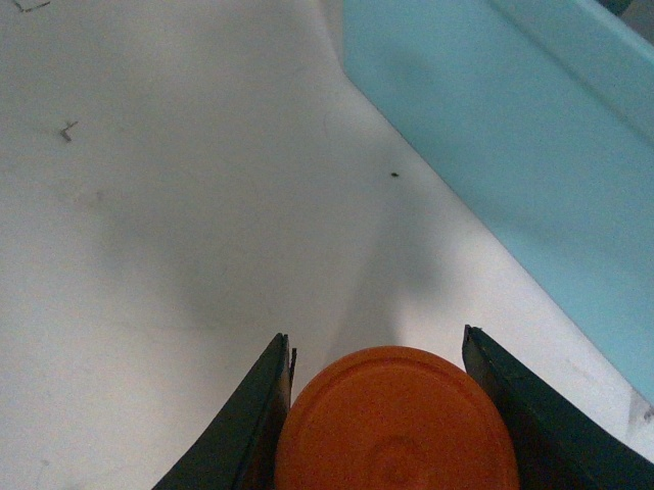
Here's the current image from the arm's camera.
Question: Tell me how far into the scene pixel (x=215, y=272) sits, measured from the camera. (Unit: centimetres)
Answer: 17.6

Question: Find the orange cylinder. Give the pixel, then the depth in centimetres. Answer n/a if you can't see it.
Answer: (x=393, y=423), 7.4 cm

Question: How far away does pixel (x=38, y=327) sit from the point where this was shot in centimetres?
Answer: 16.5

